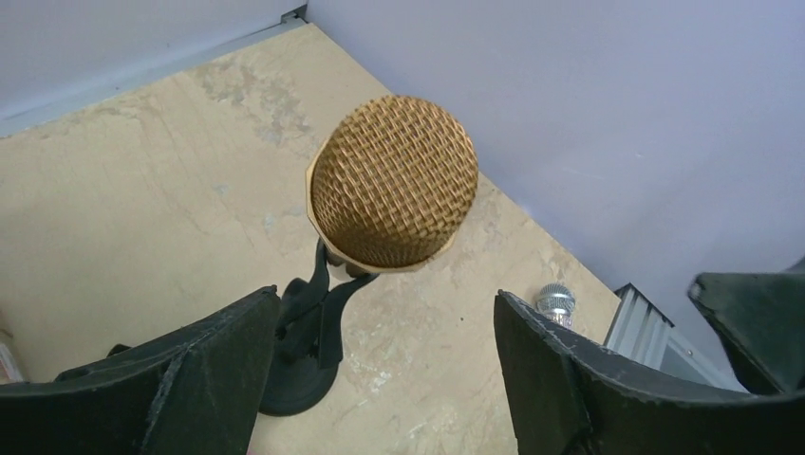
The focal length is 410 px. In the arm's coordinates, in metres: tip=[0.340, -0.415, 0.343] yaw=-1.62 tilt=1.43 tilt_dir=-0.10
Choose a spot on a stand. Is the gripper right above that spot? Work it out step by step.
Stand: pixel (303, 332)
Where the gripper would land: (386, 297)
Gap right in the image ≈ -0.019 m
Gap up in the image ≈ 0.018 m (measured in the arm's xy plane; from this camera angle, the point appears below the landing spot)
Image right, in the arm's axes = (cos(yaw), sin(yaw)) = (cos(-1.62), sin(-1.62)) = (-0.049, -0.999)
Image up, in the arm's axes = (-sin(yaw), cos(yaw)) = (0.999, -0.049)
Move = gap right · image right + gap up · image up = -0.019 · (-0.049, -0.999) + 0.018 · (0.999, -0.049) = (0.019, 0.018) m
Target = tip + move = (0.340, -0.415) + (0.019, 0.018) = (0.359, -0.397) m
Length of the move = √(0.019² + 0.018²) = 0.026 m
Lined up (within 0.02 m)? 0.026 ≥ 0.02, so no
